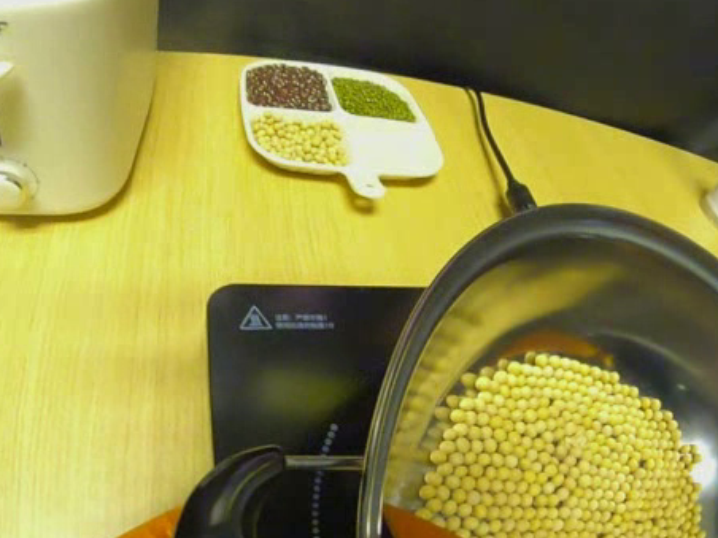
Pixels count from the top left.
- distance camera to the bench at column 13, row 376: 0.195 meters
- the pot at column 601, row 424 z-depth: 0.217 meters
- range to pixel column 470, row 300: 0.182 meters
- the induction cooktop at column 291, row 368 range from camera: 0.200 meters
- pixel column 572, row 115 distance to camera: 0.574 meters
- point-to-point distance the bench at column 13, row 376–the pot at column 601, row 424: 0.285 meters
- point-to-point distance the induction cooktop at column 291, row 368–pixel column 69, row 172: 0.163 meters
